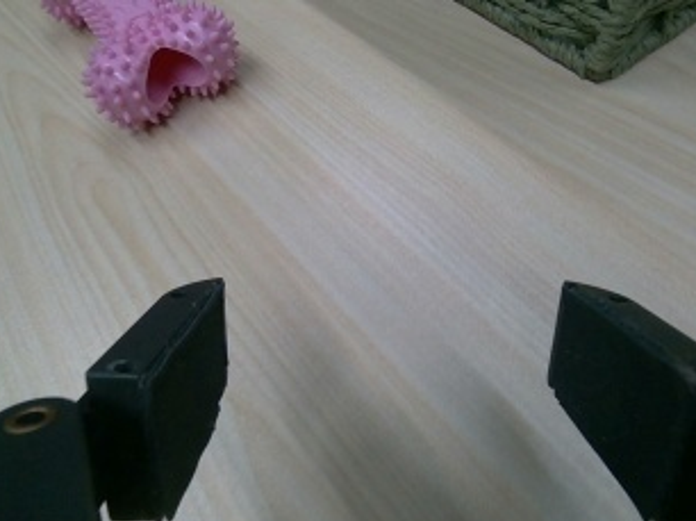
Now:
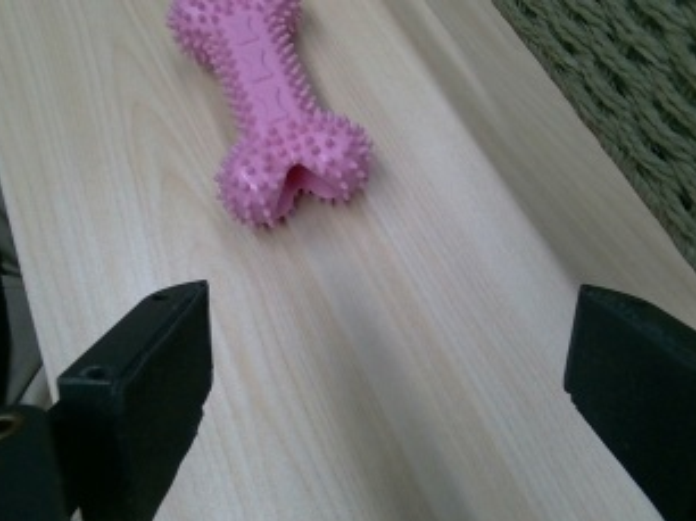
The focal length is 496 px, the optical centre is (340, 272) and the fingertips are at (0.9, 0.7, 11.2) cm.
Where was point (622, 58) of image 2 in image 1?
out of view
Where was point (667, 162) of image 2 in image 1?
out of view
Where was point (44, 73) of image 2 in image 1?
out of view
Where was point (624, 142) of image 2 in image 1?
out of view
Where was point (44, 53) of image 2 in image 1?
out of view
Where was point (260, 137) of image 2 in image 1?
[120, 33]
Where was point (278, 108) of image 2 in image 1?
[135, 7]
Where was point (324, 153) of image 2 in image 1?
[183, 28]
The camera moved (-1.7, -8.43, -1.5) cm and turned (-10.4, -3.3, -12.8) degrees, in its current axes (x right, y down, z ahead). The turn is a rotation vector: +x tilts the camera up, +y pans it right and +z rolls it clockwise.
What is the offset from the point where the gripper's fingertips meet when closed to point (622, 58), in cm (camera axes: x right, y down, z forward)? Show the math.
Same point in image 1: out of view, so can't triangulate
Estimated depth: about 16.9 cm
Right of the camera = (x - centre x) * depth / focal length = (622 - 340) * 16.9 / 496 = 9.6 cm
Down from the camera = (y - centre y) * depth / focal length = (58 - 272) * 16.9 / 496 = -7.3 cm
Offset = (right, down, depth) - fingertips = (9.6, -7.3, 16.9) - (0.9, 0.7, 11.2) = (8.7, -8.0, 5.7) cm
Would closing now pinch that exact spot? no
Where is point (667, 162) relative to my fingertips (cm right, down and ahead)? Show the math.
Same point in image 1: out of view, so can't triangulate
Estimated depth: about 16.9 cm
Right of the camera: about 11.3 cm
Down from the camera: about -3.8 cm
Offset = (right, down, depth) - fingertips = (11.3, -3.8, 16.9) - (0.9, 0.7, 11.2) = (10.4, -4.5, 5.7) cm
Would closing now pinch that exact spot? no
